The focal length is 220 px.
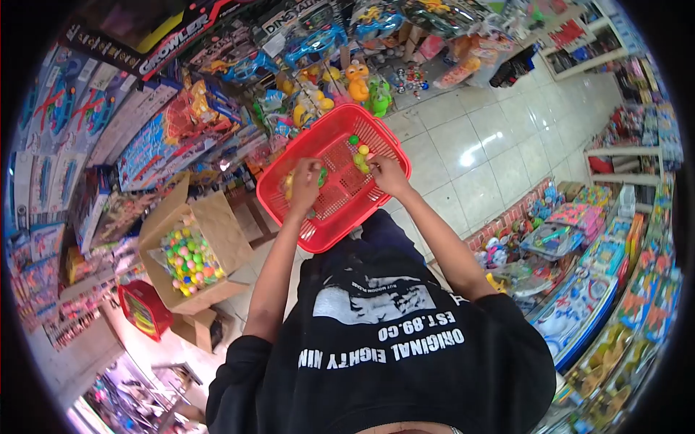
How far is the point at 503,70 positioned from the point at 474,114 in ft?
1.587

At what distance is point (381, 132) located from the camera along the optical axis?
58.5 centimetres

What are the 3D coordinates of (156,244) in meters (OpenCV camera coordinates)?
(-0.908, 0.126, 0.756)

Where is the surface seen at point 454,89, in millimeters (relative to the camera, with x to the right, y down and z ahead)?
(804, -977, 1355)

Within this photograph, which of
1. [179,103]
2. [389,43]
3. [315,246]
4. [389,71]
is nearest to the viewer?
[179,103]

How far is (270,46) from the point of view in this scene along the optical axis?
1.158 feet

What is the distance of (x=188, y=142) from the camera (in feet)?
1.517

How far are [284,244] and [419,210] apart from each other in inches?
12.43

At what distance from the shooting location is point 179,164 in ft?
1.792

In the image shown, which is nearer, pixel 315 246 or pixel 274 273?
pixel 274 273

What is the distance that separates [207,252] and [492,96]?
218.3cm

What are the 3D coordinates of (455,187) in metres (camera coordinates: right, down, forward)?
(0.778, -0.225, 1.487)

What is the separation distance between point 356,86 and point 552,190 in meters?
1.914

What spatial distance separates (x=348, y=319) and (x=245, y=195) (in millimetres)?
1200

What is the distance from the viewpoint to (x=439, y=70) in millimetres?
1289

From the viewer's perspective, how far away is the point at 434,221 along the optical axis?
46.6 centimetres

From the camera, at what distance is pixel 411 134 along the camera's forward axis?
142.8 centimetres

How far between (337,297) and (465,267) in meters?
0.271

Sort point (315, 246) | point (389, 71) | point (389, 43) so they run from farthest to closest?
point (389, 71)
point (389, 43)
point (315, 246)

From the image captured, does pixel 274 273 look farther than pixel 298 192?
No

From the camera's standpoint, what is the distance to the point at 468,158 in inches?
57.14

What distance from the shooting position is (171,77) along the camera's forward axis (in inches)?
12.63

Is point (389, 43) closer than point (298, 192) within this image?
No
